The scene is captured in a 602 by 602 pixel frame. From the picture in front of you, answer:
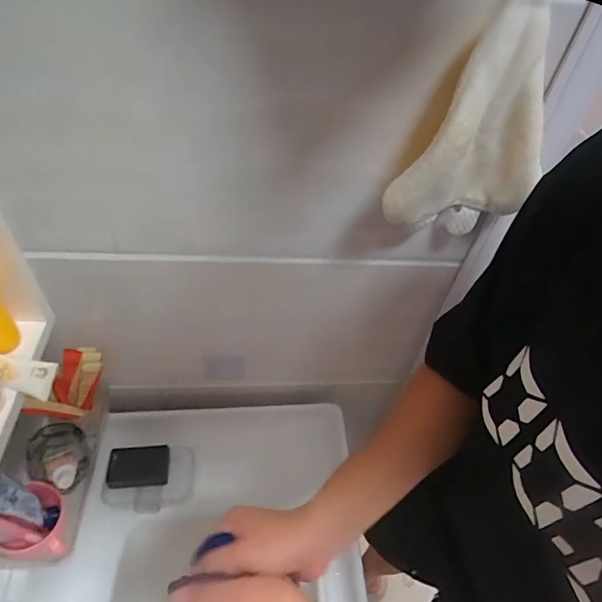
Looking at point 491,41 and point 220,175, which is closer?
point 491,41

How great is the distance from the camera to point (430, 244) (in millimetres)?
523

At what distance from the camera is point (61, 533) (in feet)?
1.810

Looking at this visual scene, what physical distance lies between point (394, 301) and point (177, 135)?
0.359 metres

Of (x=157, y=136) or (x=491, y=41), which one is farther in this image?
(x=157, y=136)

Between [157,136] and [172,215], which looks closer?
[157,136]

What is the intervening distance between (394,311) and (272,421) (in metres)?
0.299

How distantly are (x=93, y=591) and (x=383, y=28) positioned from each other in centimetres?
78.7

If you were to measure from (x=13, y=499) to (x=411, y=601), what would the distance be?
46.76 inches

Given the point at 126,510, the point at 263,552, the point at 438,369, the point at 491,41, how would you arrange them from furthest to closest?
the point at 126,510
the point at 438,369
the point at 263,552
the point at 491,41

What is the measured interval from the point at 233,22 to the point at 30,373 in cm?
34.5

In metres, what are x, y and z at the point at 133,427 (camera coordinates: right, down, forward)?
(-0.275, 0.208, 0.731)

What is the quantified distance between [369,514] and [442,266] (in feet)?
1.012

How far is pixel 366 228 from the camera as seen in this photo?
508 millimetres

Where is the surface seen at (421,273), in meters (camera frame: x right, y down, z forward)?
(0.161, -0.037, 0.567)

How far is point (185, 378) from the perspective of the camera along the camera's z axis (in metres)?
0.736

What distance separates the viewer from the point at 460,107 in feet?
1.125

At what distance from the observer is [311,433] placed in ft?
2.534

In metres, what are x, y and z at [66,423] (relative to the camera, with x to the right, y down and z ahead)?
(-0.323, 0.169, 0.613)

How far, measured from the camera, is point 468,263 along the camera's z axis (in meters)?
0.547

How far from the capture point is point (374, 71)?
0.379 metres

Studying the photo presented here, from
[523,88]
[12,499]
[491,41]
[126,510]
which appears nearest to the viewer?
[491,41]

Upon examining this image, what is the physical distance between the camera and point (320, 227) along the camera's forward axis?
19.96 inches
